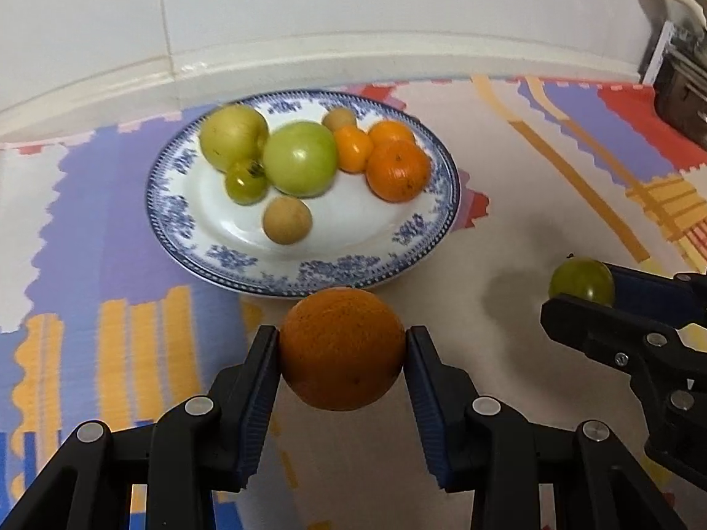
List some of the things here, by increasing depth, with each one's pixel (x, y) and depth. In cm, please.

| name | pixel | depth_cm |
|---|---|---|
| green apple | [299, 159] | 22.0 |
| blue and white plate | [356, 238] | 22.4 |
| green apple | [232, 133] | 23.3 |

